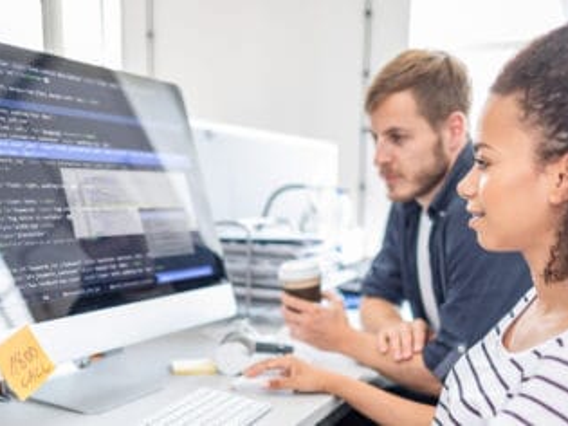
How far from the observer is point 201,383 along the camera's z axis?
912mm

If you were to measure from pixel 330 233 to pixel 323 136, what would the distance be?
141 centimetres

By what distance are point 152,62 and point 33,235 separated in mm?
3181

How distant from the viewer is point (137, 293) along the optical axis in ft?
2.87

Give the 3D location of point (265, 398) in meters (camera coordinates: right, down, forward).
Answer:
(-0.03, 0.27, 0.86)

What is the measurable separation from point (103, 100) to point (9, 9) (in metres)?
2.11

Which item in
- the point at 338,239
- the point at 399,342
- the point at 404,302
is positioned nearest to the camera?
the point at 399,342

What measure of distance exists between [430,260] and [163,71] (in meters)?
2.82

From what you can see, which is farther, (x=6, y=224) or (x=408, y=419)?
(x=408, y=419)

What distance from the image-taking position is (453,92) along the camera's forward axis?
4.19 feet

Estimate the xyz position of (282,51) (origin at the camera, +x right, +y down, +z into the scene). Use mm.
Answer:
(-13, -902, 3355)

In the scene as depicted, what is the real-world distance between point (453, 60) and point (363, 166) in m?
1.85

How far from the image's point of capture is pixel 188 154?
108 cm

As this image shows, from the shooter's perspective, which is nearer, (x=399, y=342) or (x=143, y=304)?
(x=143, y=304)

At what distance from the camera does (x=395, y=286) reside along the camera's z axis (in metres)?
1.47

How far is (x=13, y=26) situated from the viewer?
2.54 meters

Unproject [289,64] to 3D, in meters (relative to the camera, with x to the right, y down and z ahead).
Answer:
(0.03, -0.83, 3.35)

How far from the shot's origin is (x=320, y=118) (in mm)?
3297

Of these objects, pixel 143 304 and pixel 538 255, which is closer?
pixel 538 255

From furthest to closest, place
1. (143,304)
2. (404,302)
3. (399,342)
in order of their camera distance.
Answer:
(404,302), (399,342), (143,304)

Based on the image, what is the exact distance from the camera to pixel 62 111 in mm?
807

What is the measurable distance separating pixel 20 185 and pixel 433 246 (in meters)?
0.84

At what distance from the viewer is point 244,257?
4.58ft
